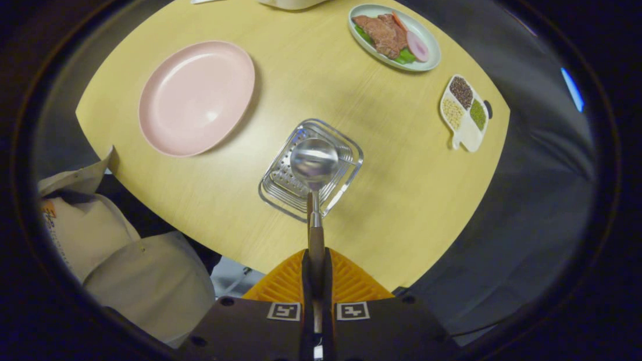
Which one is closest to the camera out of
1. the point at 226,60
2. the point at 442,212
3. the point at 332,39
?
the point at 226,60

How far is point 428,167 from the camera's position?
0.324m

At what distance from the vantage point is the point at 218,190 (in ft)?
0.920

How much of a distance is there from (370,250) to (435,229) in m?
0.166

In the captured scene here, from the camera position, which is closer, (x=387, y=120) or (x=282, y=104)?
(x=282, y=104)

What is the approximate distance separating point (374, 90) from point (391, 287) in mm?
521

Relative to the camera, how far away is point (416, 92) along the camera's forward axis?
284mm

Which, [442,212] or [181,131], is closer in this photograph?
[181,131]

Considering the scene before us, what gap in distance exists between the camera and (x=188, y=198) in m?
0.275

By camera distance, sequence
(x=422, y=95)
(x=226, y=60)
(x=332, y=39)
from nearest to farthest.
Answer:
(x=226, y=60), (x=332, y=39), (x=422, y=95)

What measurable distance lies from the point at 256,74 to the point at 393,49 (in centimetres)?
22.5

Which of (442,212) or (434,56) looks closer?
(434,56)

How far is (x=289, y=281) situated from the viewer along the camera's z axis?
0.096 m

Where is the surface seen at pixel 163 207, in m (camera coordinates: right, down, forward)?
(-0.306, 0.062, 0.272)

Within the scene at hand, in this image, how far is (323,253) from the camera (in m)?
0.132

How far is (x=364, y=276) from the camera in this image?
0.099 m

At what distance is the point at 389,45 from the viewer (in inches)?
8.33

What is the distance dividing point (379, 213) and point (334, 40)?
36.8 cm

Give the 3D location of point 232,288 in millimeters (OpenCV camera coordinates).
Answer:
(-682, 960, 1129)

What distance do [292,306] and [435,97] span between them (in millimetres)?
411

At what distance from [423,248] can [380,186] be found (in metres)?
0.231

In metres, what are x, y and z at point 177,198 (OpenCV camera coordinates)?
(-0.259, 0.039, 0.273)

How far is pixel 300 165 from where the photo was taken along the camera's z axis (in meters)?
0.170
